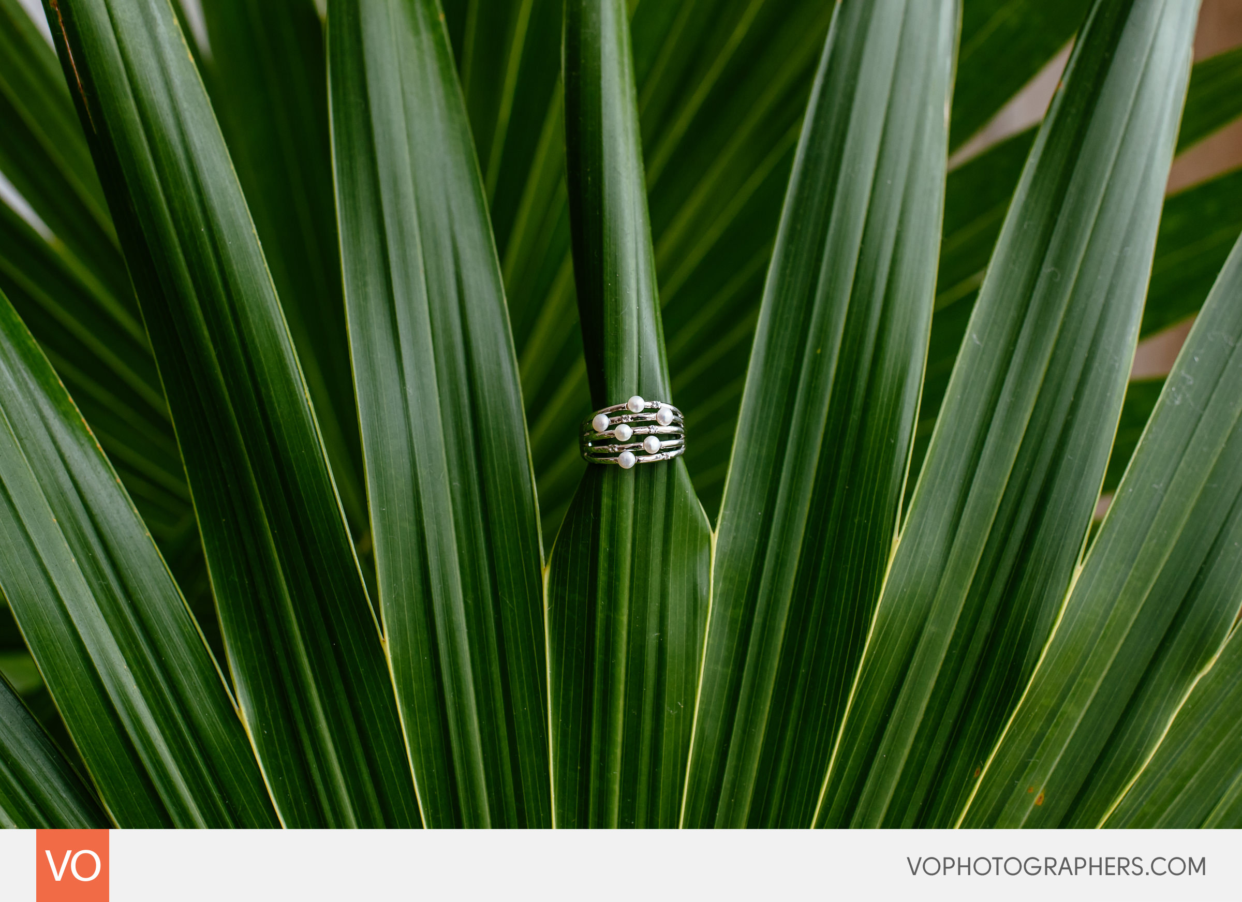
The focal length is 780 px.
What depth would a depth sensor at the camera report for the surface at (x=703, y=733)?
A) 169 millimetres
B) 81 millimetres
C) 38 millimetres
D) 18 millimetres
A)

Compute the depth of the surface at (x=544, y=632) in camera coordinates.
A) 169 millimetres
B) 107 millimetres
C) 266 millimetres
A)

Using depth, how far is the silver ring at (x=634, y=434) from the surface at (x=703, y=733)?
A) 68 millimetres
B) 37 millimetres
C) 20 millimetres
A)

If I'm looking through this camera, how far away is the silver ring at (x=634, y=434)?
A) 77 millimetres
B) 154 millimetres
B)

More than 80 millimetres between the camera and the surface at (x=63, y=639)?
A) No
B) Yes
B)

